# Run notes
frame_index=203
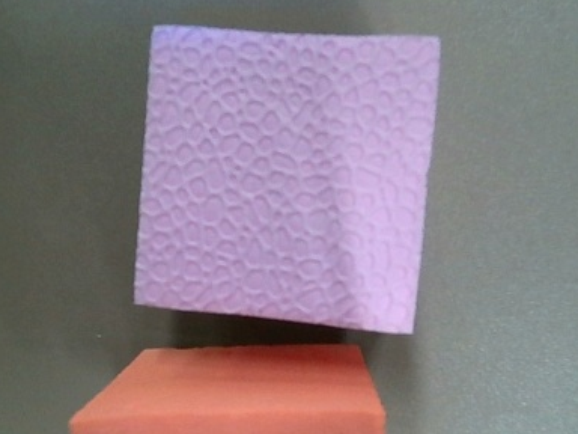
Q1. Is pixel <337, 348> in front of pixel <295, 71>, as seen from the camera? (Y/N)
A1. N

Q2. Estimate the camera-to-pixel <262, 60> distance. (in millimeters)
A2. 122 millimeters

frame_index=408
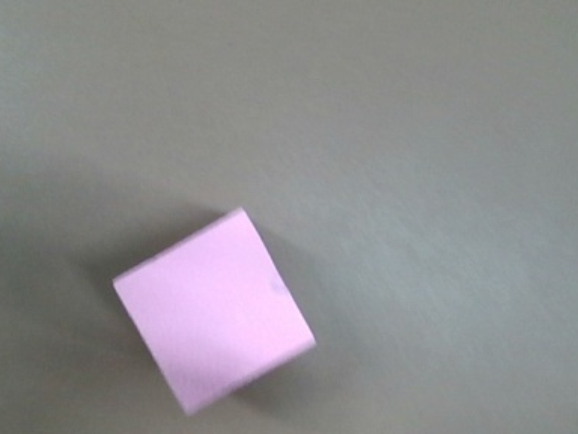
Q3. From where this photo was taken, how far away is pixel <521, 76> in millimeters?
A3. 305 millimeters

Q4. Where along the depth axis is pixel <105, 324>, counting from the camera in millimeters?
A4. 282 millimeters

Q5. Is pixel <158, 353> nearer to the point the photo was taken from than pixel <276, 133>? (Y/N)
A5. Y

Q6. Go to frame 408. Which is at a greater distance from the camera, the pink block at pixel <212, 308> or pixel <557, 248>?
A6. pixel <557, 248>

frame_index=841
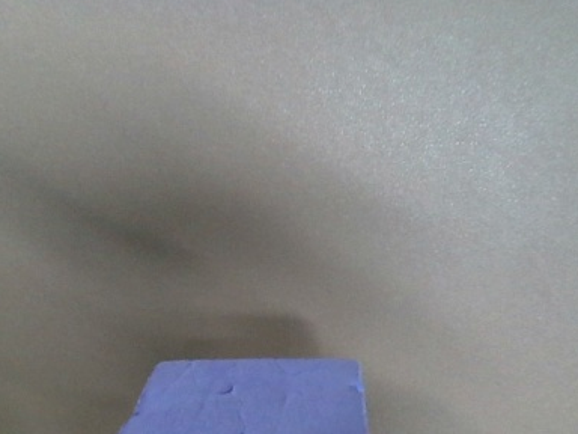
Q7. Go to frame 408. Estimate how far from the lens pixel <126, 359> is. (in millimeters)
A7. 282 millimeters

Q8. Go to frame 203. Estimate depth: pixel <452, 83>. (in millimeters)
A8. 178 millimeters

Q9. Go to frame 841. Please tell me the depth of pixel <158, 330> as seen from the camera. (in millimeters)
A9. 219 millimeters

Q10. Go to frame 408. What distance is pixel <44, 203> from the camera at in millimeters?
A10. 282 millimeters

